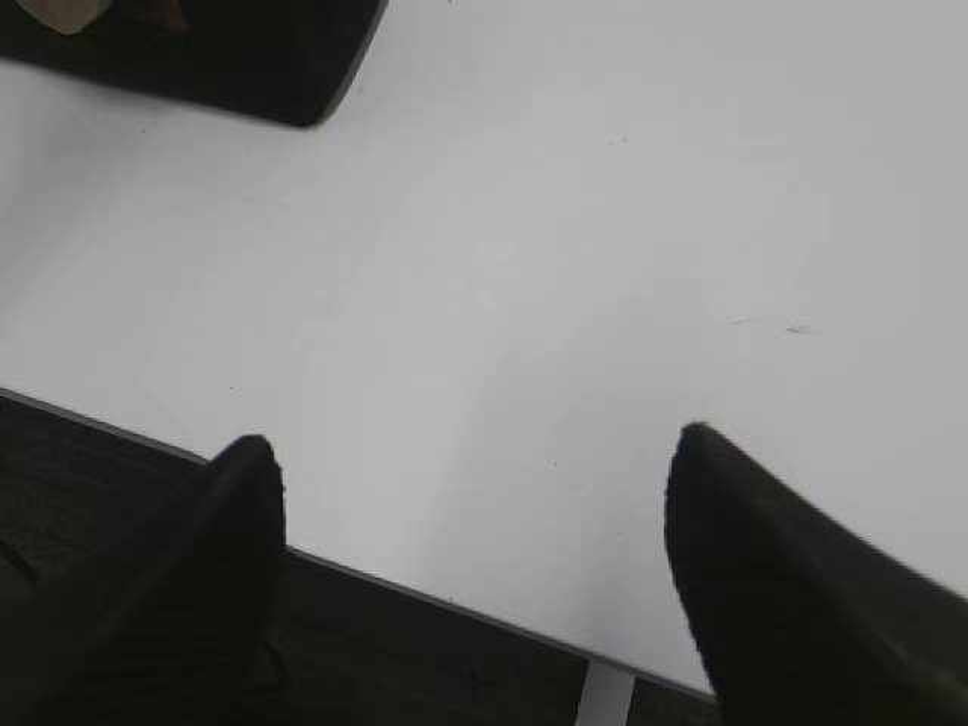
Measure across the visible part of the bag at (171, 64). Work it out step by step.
Real span ≈ 19.3 cm
Opposite edges: (24, 64), (360, 64)
Apparent span = 360 − 24 = 336 px
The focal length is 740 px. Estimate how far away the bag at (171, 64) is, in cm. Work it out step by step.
Distance = focal length × real span ÷ apparent span = 740 × 19.3 ÷ 336 = 42.5 cm
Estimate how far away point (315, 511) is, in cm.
31.4
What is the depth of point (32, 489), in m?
1.155
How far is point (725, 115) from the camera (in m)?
0.442
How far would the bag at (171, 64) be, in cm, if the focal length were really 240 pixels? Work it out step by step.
Distance = focal length × real span ÷ apparent span = 240 × 19.3 ÷ 336 = 13.8 cm
